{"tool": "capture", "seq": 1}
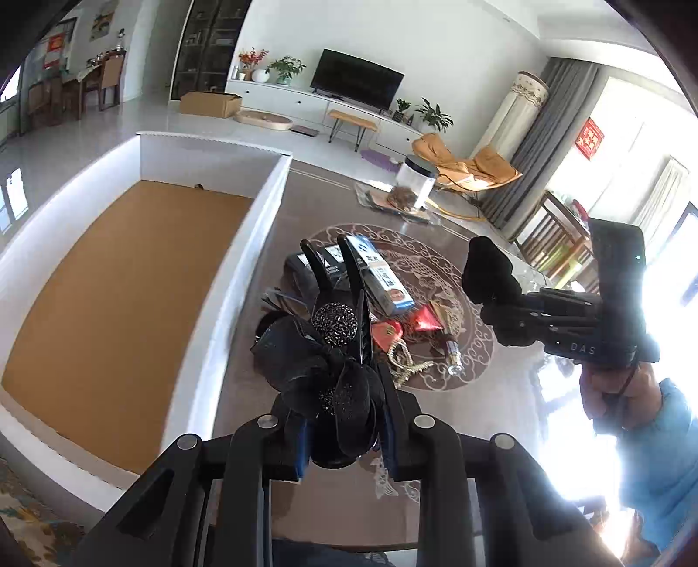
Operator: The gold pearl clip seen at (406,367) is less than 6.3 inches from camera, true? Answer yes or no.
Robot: no
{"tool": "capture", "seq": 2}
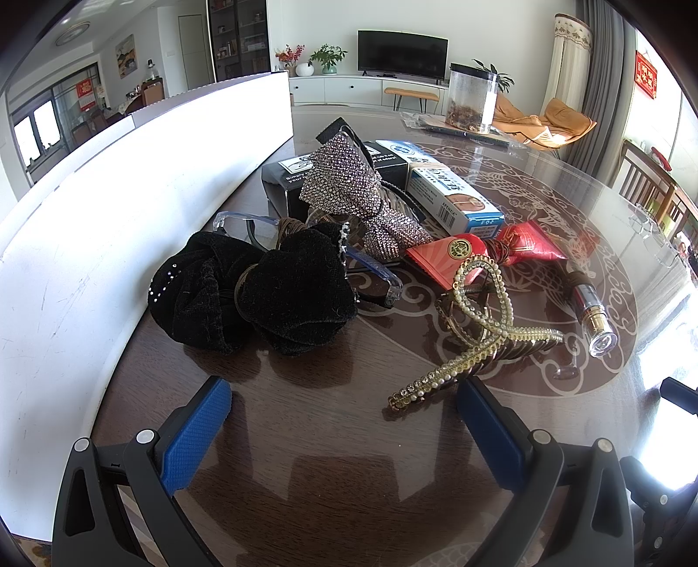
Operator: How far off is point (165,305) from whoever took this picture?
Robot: Point (165,305) sits about 4.3 inches away.
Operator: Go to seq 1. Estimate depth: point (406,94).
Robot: The depth is 83.0 inches.
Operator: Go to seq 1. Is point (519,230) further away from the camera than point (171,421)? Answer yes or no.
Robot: yes
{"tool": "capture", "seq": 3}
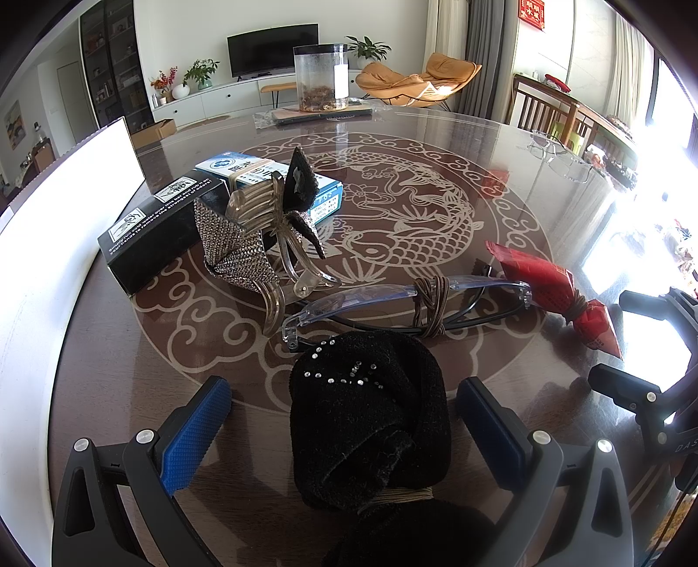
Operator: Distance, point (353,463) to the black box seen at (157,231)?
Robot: About 6.6 inches.
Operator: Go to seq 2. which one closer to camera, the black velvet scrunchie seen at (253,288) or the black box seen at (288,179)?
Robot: The black velvet scrunchie, by the look of it.
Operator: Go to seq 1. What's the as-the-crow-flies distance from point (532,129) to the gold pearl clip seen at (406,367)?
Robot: I'd say 117.3 inches.
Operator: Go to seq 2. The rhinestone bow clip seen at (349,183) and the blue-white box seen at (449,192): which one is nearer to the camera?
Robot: It's the rhinestone bow clip.
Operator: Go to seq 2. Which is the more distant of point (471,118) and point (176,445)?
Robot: Point (471,118) is further away.
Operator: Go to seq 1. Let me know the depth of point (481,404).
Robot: Point (481,404) sits about 12.7 inches away.
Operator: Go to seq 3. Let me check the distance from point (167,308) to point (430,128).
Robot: My estimate is 15.5 inches.
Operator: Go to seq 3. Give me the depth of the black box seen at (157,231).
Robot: Close to 5.5 inches.
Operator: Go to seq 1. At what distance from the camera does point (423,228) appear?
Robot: The camera is 22.7 inches from point (423,228).
